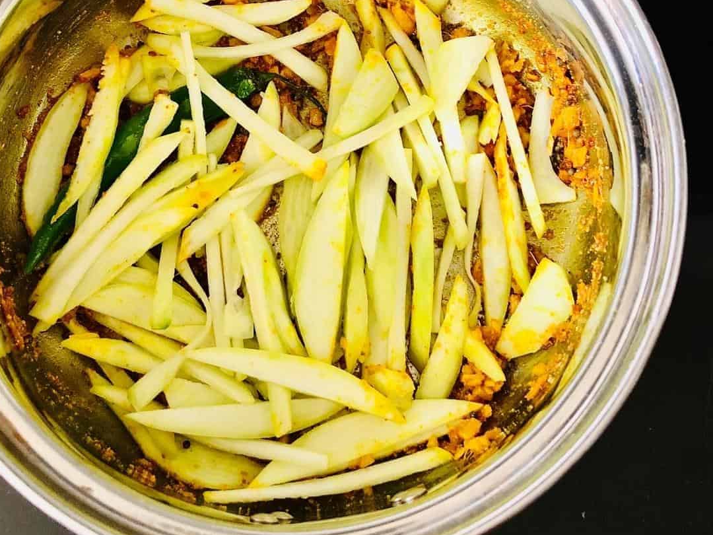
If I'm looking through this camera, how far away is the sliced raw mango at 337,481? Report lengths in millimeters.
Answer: About 285 mm
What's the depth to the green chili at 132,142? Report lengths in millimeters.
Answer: About 311 mm
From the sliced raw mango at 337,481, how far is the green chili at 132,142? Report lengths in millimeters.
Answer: About 101 mm
